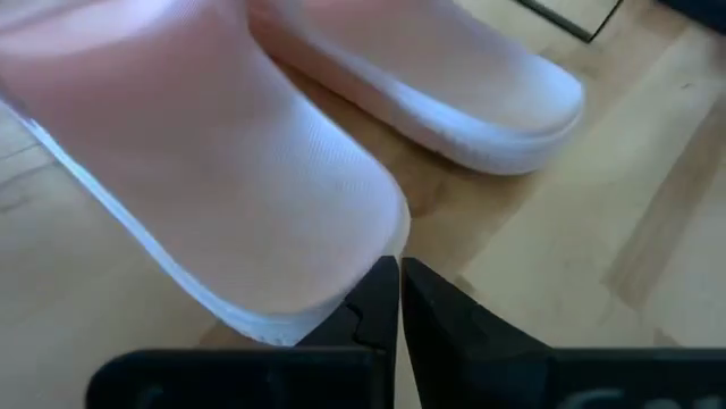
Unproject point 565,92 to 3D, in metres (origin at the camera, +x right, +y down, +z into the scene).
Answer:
(0.103, -0.060, 0.188)

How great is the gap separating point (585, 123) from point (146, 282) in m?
0.264

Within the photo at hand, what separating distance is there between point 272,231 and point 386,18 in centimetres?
14.1

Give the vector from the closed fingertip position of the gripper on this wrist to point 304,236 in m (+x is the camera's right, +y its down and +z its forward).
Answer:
(-0.033, -0.009, 0.025)

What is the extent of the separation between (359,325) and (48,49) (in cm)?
19.8

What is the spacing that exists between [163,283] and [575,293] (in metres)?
0.175

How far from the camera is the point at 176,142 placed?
150 mm

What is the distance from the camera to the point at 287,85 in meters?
0.172

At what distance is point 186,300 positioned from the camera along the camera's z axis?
0.139 metres

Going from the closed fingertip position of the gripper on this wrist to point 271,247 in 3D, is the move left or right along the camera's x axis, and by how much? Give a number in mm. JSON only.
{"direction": "left", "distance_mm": 44}

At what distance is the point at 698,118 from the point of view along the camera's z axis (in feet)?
0.862

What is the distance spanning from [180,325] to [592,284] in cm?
17.7

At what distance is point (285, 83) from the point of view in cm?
17.3

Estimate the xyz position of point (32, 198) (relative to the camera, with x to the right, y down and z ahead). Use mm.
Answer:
(-141, -4, 154)

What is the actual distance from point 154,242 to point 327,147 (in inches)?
2.92

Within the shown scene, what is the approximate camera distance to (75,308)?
131mm

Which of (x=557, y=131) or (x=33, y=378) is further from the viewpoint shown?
(x=557, y=131)

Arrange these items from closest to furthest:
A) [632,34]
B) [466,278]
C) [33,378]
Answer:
[33,378] < [466,278] < [632,34]

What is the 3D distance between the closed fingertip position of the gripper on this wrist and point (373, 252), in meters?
0.025

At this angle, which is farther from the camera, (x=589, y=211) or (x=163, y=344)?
(x=589, y=211)

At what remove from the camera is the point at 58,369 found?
0.120 meters

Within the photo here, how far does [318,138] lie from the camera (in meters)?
0.158

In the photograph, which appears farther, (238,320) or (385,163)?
(385,163)

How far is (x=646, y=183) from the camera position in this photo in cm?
21.5

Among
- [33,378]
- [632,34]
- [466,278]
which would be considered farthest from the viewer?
[632,34]

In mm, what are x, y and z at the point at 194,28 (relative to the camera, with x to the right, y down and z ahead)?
(-86, -90, 183)

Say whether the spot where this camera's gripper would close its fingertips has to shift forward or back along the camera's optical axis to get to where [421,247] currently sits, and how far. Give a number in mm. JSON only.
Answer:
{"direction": "forward", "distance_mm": 58}
